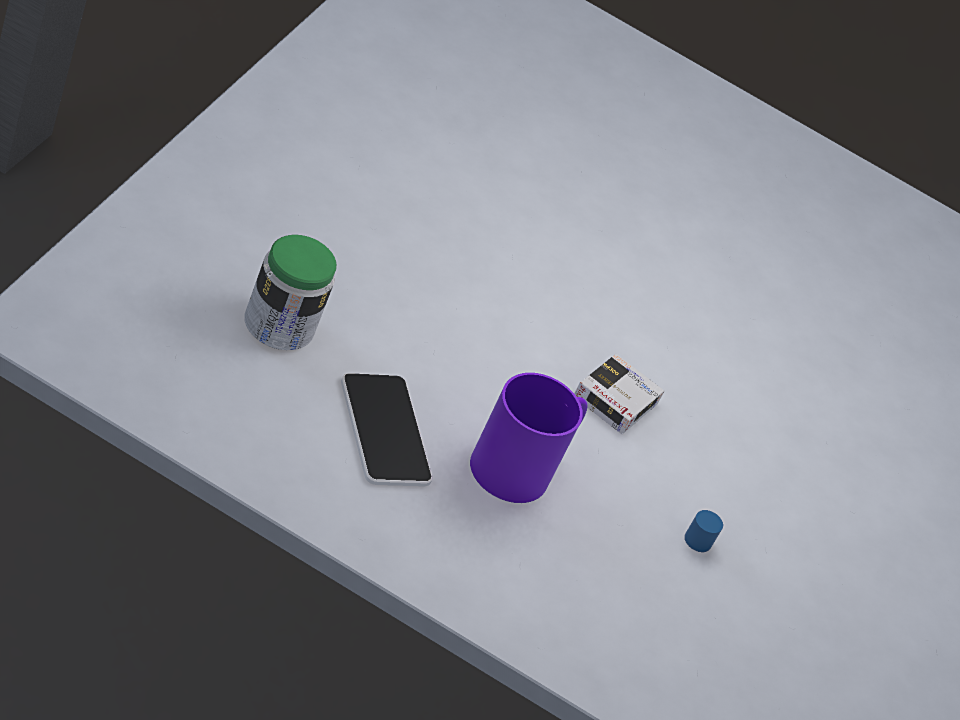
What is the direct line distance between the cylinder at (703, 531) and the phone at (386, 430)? 0.36 m
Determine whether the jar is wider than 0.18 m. no
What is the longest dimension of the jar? 0.13 m
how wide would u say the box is 0.08 m
